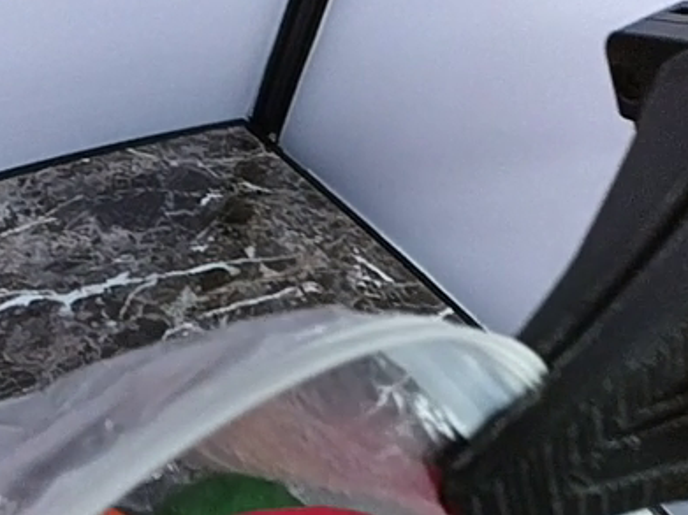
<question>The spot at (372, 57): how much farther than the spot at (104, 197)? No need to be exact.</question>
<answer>About 13 centimeters.</answer>
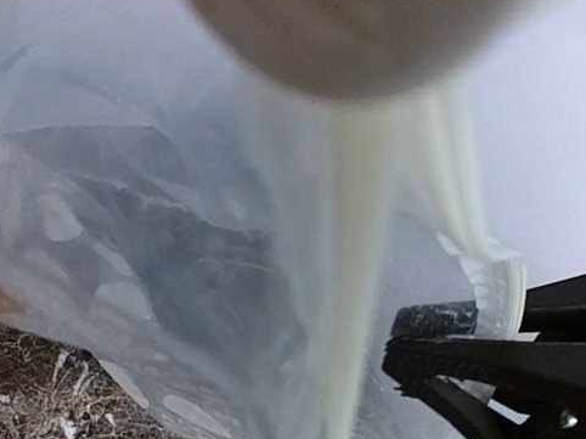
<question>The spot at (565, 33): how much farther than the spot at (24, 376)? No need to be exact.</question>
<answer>About 28 centimeters.</answer>
